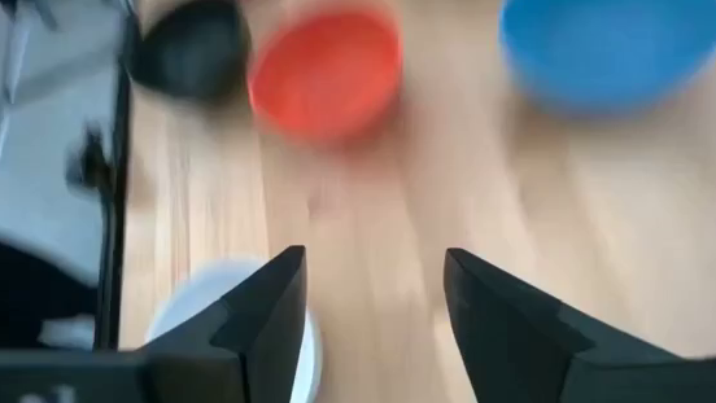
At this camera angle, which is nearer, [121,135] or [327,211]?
[327,211]

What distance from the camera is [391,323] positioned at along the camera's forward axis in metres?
0.35

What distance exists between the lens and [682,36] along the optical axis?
0.31 m

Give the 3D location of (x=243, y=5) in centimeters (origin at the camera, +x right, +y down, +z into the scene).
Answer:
(-14.9, -25.4, 53.1)

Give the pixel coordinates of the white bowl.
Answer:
(213,288)

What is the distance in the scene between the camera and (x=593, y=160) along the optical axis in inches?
13.46

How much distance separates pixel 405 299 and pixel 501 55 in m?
0.24

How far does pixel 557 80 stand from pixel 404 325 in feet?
0.73

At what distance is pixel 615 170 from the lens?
335 mm

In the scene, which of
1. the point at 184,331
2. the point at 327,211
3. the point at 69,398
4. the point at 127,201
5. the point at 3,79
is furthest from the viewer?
the point at 3,79

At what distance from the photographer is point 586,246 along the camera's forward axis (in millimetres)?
324

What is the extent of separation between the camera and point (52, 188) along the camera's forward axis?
184.2 cm

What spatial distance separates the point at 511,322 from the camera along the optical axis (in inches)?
2.89

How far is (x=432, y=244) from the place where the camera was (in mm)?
360

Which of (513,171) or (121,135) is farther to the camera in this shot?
(121,135)

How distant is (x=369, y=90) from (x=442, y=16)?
0.11 metres

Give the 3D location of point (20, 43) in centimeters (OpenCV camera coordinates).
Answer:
(-197.6, -92.5, 232.1)

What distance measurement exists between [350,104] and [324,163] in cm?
6.5
